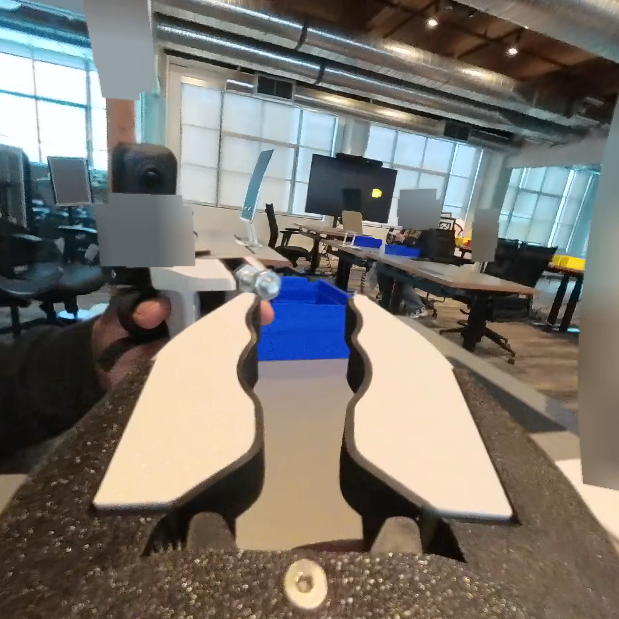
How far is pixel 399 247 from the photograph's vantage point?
12.243 ft

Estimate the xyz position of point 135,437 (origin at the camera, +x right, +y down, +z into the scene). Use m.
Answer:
(-0.033, 0.025, 0.070)

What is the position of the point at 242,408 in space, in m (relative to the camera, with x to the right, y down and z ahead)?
(-0.014, 0.021, 0.078)

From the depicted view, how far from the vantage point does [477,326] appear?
111.12 inches

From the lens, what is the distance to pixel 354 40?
14.753 ft

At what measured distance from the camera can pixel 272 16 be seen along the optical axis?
4181 mm

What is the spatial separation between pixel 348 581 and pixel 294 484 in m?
0.328

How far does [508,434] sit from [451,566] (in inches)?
1.31

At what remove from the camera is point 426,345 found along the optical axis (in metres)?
0.099

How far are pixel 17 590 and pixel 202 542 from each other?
25 mm

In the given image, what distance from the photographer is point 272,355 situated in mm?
612

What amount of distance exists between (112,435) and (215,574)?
3.6 cm

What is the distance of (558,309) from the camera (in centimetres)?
461.4

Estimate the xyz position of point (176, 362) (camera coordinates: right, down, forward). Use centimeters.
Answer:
(-3.2, 1.3, 9.0)

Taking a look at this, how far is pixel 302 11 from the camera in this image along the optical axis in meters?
4.277

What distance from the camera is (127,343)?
9.57 inches
